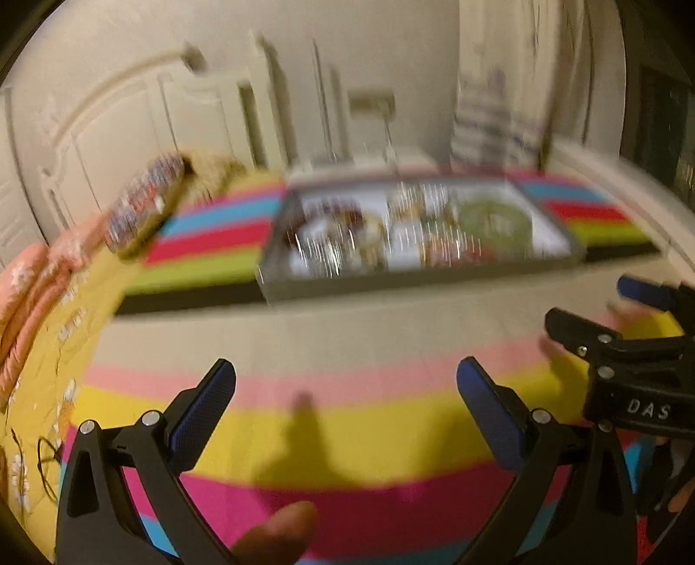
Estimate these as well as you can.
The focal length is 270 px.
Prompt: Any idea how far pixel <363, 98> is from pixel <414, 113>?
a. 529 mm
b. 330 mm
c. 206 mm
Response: c

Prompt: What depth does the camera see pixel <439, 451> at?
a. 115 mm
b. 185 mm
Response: a

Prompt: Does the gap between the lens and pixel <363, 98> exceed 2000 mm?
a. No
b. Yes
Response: a

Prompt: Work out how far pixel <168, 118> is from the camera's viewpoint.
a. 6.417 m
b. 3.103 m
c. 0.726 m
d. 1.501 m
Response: c

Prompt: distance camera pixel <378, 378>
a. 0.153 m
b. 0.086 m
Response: a

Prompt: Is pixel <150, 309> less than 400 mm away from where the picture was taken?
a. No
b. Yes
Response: b

